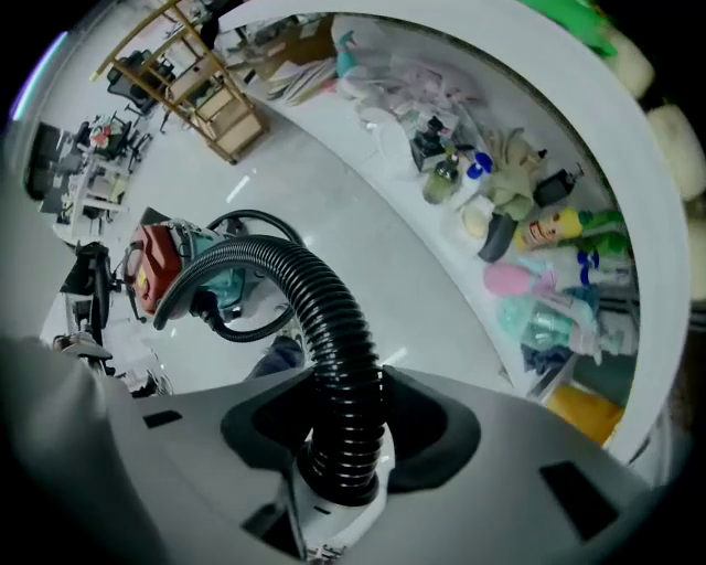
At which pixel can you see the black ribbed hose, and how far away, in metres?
[337, 332], 0.096 metres

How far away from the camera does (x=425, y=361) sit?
1.888 ft

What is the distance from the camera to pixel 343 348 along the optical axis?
0.309ft

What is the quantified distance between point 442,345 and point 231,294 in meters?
0.81

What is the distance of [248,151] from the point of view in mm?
657

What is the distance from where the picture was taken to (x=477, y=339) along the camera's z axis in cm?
54.0

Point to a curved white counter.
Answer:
(585, 112)

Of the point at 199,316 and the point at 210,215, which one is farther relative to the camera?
the point at 210,215

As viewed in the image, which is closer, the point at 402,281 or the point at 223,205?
the point at 402,281

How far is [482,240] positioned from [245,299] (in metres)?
0.81

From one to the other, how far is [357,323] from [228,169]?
43.53 inches

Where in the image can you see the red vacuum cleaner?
[160, 259]

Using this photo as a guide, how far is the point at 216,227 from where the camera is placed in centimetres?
62.8

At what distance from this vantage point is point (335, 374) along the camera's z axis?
91 mm

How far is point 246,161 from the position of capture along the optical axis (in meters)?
0.66

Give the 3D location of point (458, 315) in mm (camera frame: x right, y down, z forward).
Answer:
(394, 103, 549)

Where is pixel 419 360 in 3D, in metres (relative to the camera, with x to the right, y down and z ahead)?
(0.260, 0.278, 0.578)

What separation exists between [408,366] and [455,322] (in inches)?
9.46

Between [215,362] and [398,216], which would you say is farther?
[215,362]

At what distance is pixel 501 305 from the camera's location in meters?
0.36
